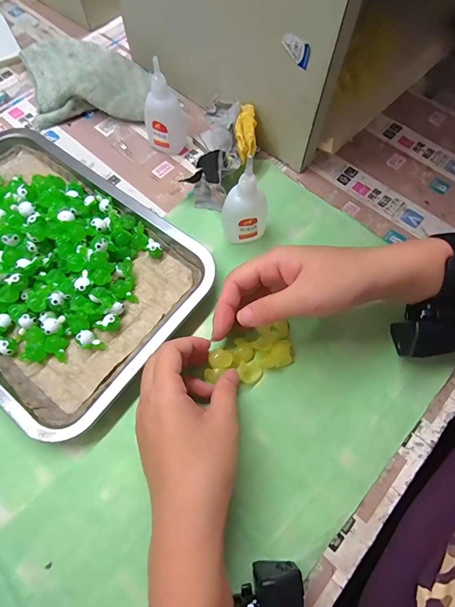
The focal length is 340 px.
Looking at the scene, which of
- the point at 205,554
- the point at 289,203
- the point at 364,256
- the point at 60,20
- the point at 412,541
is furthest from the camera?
the point at 60,20

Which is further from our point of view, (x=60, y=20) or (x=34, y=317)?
(x=60, y=20)

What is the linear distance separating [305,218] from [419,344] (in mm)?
168

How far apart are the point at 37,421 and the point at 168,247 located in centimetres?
18.7

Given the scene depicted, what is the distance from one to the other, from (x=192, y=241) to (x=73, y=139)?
21.6 cm

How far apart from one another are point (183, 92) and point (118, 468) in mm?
427

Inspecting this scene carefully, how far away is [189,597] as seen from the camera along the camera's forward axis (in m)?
0.183

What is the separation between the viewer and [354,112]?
0.410 meters

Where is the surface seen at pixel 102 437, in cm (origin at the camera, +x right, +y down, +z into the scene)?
(-10.1, 10.9, 27.7)

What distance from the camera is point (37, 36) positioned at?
47.8 centimetres

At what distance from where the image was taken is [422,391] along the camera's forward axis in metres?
0.291

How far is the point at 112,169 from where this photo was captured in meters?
0.389

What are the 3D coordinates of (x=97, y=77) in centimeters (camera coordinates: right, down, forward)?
(-15.3, -26.6, 40.3)

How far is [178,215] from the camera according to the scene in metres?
0.366

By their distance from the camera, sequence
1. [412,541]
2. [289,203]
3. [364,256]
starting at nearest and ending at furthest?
[364,256] → [412,541] → [289,203]

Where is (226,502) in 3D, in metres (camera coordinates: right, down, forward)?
(-0.001, 0.121, 0.207)

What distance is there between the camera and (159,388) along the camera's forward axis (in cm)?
22.8

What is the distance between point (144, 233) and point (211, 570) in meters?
0.276

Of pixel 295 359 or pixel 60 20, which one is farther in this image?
pixel 60 20

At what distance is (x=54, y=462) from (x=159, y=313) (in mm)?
146

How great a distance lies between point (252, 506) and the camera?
0.850 ft

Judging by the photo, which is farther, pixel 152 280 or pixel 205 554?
pixel 152 280

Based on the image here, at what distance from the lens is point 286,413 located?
0.284 meters
